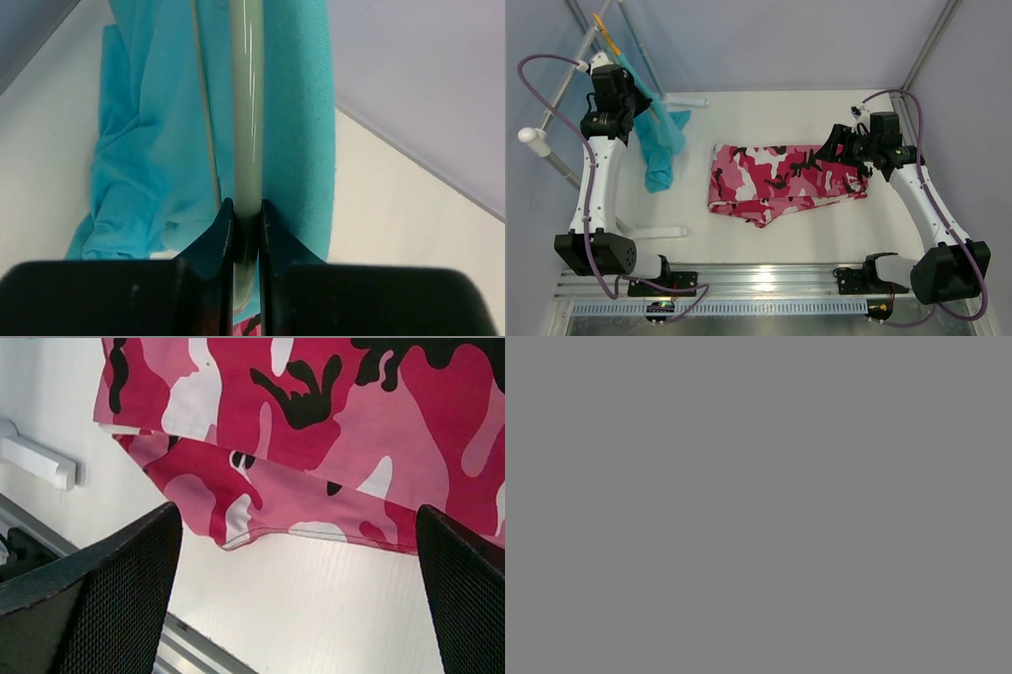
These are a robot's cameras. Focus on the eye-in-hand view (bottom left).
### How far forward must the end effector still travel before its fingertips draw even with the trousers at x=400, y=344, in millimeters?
~155 mm

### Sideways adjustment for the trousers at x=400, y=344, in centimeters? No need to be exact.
right 6 cm

